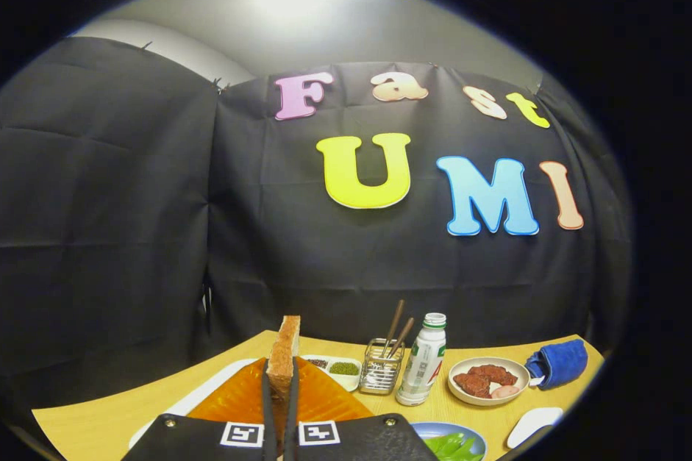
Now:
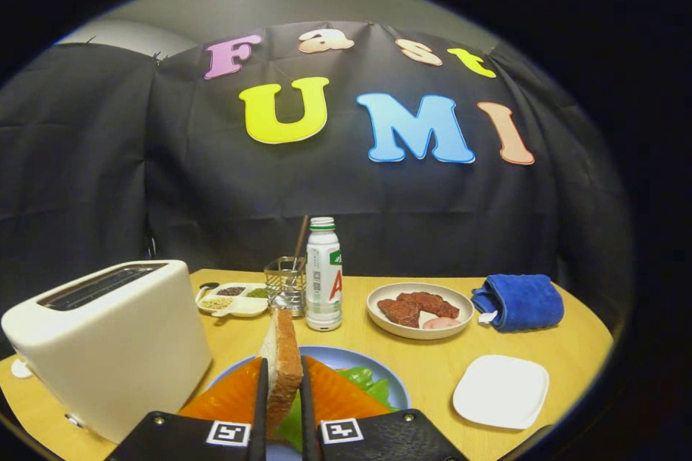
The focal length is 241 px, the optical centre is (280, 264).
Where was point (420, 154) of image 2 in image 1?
[493, 227]
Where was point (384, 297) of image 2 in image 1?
[459, 371]
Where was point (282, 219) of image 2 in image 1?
[361, 291]
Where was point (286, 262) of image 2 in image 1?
[378, 343]
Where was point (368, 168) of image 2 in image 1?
[445, 241]
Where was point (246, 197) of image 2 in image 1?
[324, 262]
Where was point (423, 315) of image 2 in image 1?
[491, 386]
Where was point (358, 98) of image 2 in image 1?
[438, 161]
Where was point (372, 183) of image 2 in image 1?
[448, 257]
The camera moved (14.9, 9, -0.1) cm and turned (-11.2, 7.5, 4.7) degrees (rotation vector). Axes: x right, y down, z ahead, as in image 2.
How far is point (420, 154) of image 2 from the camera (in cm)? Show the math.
Match in image 1: (493, 227)
Lens distortion: too large to triangulate
Depth by eye ≈ 57.1 cm
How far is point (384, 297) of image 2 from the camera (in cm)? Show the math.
Match in image 1: (459, 371)
Lens distortion: too large to triangulate
Depth by eye ≈ 47.8 cm
